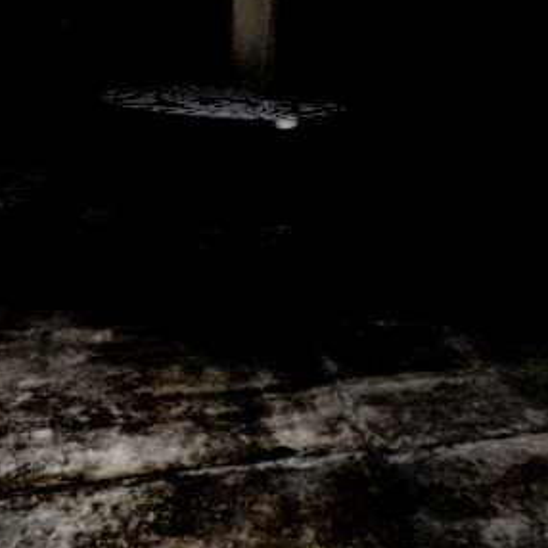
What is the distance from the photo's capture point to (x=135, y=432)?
4.09m

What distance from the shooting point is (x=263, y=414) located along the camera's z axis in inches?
169

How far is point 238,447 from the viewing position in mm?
3936

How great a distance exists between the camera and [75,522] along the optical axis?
3.31 metres

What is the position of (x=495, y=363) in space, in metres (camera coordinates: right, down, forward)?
(1.91, 0.79, 5.06)

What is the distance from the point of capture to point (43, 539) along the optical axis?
3.19 meters

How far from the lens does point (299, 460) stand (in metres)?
3.81

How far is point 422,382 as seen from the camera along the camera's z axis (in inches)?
187

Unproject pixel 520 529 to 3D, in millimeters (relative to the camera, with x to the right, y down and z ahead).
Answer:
(1417, 1478, 3216)

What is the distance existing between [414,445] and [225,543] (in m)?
1.49

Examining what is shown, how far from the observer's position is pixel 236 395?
4.52 meters

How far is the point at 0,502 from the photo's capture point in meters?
3.45

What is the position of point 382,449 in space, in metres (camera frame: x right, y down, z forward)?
(0.73, 1.19, 3.92)
